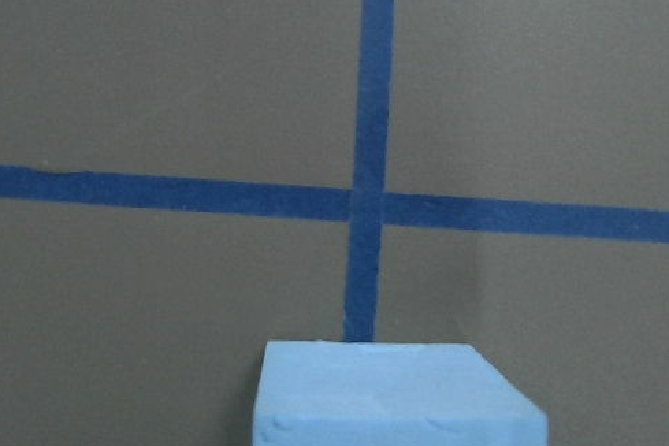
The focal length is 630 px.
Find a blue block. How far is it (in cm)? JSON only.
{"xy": [355, 419], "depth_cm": 12.9}
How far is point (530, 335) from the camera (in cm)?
19.0
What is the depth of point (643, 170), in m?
0.19
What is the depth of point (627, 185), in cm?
19.1
